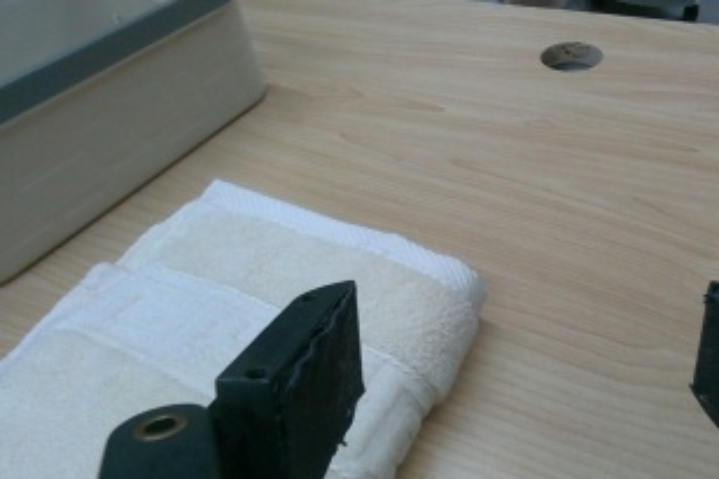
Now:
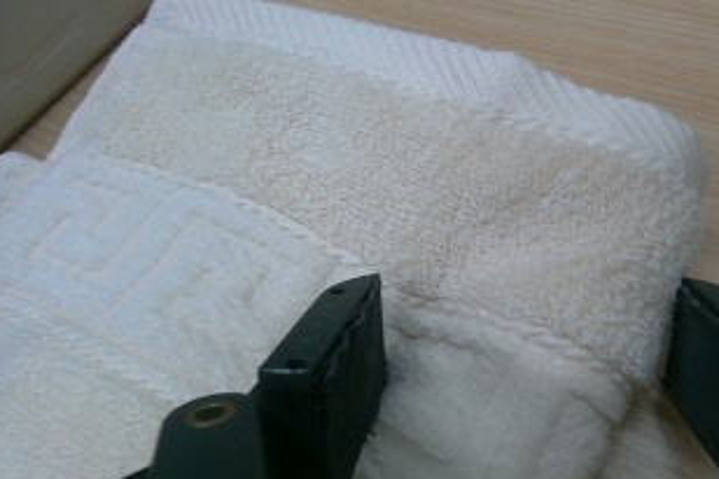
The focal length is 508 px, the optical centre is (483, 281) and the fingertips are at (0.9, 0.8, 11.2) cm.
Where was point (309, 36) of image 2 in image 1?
[294, 218]
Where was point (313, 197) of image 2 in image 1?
[281, 292]
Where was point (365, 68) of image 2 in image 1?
[321, 234]
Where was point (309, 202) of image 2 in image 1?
[278, 294]
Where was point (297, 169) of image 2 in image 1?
[275, 279]
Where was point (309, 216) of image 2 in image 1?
[276, 301]
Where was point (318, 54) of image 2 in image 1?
[298, 227]
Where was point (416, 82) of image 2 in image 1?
[347, 241]
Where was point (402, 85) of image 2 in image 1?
[339, 241]
